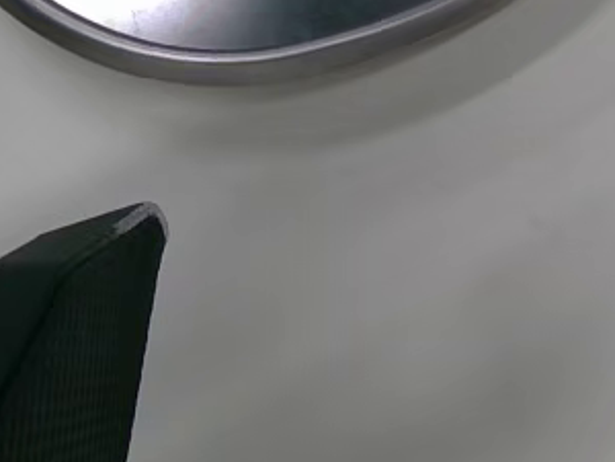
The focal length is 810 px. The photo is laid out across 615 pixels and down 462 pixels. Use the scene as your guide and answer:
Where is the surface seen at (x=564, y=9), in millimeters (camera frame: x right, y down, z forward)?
(59, -51, 174)

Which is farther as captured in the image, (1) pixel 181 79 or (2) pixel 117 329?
(1) pixel 181 79

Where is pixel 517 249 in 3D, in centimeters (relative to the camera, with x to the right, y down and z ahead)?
(4.3, 0.4, 16.1)

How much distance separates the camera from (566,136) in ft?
0.555

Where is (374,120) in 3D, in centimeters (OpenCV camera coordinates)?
(1.4, -2.4, 17.0)

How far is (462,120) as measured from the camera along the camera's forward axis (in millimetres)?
170

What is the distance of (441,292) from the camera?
0.519 feet

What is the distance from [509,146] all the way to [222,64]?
6.3 centimetres

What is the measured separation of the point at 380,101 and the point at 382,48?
0.053 ft

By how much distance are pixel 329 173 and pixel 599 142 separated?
0.196 feet

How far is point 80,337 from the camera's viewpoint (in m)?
0.076

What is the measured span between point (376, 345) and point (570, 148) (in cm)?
6.1

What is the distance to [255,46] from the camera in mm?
168

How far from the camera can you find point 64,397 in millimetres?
72

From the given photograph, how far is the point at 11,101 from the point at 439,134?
0.295 ft

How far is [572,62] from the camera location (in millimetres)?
173

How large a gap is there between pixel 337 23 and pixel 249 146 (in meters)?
0.033

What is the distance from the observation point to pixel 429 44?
0.172 m

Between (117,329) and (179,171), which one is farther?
(179,171)

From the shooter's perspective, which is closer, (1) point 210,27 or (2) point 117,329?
(2) point 117,329

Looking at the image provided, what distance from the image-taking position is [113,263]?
8.5 cm
